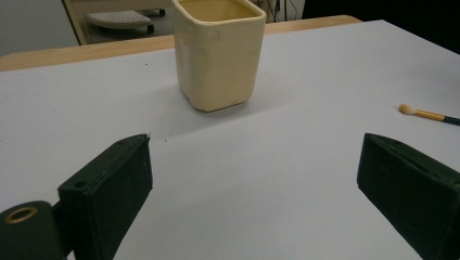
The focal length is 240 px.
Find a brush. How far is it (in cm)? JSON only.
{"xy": [429, 114], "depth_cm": 31.6}
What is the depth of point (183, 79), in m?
0.280
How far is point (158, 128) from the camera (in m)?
0.264
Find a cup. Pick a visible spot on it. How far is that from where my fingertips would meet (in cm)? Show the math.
Where the fingertips would meet: at (250, 145), depth ≈ 11.4 cm
Cup: at (218, 51), depth ≈ 22.8 cm
Forward = object depth − fingertip depth = 22.8 − 11.4 = 11.4 cm
Right of the fingertips ≈ -2.1 cm
Down from the fingertips ≈ -8.4 cm
Distance = √(forward² + right² + down²) = √(11.4² + (-2.1)² + (-8.4)²) = 14.3 cm
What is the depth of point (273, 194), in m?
0.216
